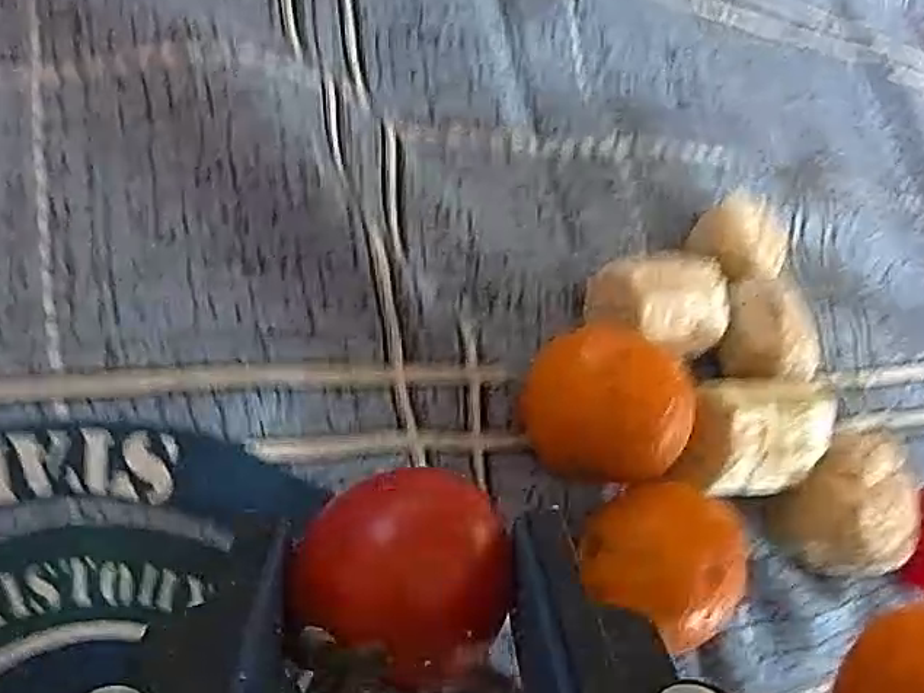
**Report the depth value at the red tomato at (406, 568).**
0.105 m

**What's the minimum gripper opening that fits around the red tomato at (406, 568)?**
0.028 m

